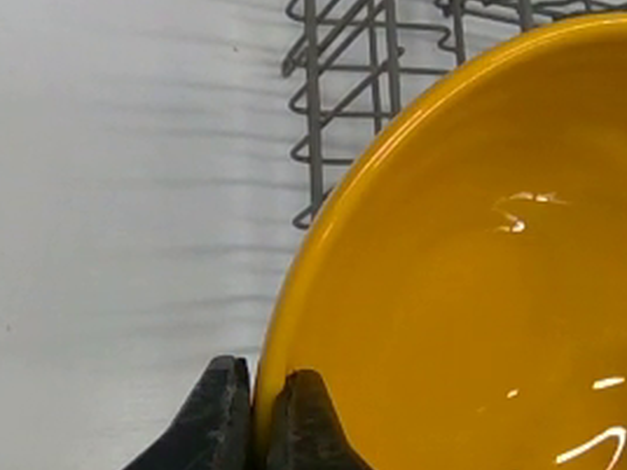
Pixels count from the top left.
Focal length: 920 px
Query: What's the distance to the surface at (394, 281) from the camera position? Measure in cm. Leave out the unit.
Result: 17.0
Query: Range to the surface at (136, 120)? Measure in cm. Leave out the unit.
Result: 50.6
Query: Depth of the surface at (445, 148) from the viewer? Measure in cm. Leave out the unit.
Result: 16.3
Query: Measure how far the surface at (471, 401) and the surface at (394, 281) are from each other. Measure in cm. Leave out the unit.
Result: 3.2
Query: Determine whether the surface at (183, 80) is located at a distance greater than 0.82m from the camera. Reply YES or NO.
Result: NO
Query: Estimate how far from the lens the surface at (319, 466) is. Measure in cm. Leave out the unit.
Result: 9.7
